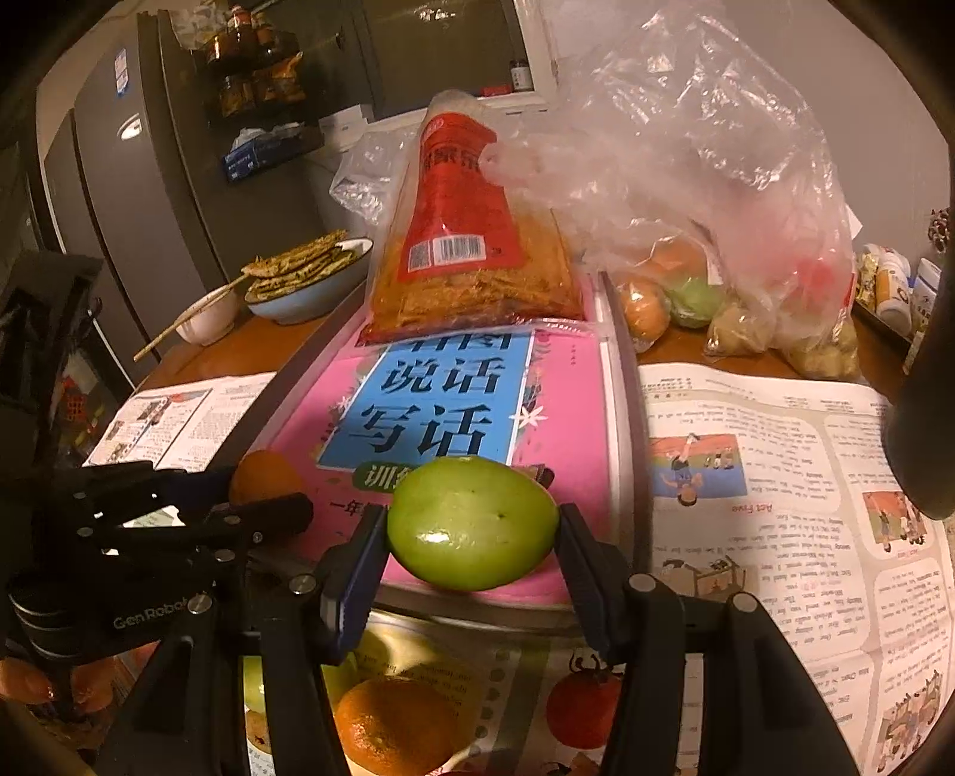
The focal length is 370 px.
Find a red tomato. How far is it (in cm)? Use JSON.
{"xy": [582, 701], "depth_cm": 8.7}
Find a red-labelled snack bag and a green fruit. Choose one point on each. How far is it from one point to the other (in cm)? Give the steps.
Red-labelled snack bag: at (469, 257), depth ≈ 24.3 cm
Green fruit: at (469, 523), depth ≈ 9.8 cm
Gap in the image plane ≈ 14.2 cm
Depth gap = 24.3 - 9.8 = 14.5 cm
Straight-line distance = √(gap in the image plane² + depth gap²) = √(14.2² + 14.5²) = 20.3 cm
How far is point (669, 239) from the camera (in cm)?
20.2
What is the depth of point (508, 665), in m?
0.118
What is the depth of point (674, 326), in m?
0.255
